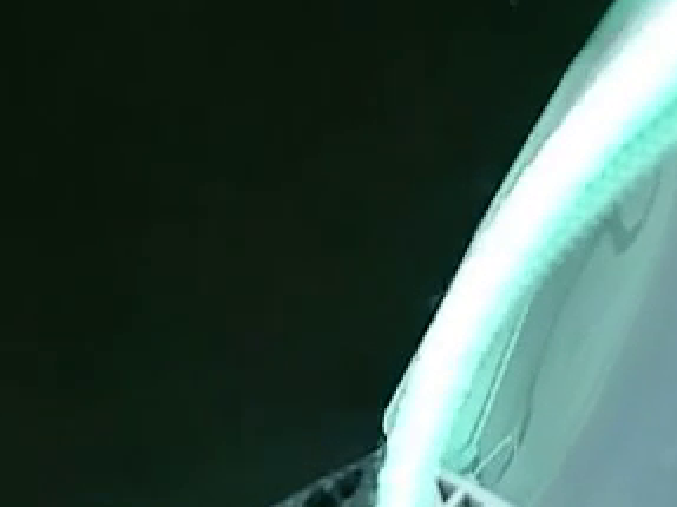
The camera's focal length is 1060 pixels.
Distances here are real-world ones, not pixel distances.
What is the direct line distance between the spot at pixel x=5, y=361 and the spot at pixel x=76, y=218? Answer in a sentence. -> The distance from the spot at pixel x=5, y=361 to the spot at pixel x=76, y=218 is 5.7 centimetres.
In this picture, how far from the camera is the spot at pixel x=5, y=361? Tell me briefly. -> The depth of the spot at pixel x=5, y=361 is 39.0 centimetres.
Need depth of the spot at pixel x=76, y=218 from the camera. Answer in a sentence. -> The distance between the lens and the spot at pixel x=76, y=218 is 38.3 centimetres.
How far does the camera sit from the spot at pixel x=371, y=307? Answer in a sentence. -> The spot at pixel x=371, y=307 lies at roughly 32.7 centimetres from the camera.
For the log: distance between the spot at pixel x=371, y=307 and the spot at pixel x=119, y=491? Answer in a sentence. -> Between the spot at pixel x=371, y=307 and the spot at pixel x=119, y=491, the distance is 10.9 centimetres.
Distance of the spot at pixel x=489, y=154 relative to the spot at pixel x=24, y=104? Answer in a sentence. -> The real-world distance between the spot at pixel x=24, y=104 and the spot at pixel x=489, y=154 is approximately 17.6 centimetres.
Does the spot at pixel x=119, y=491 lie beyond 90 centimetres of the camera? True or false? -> false
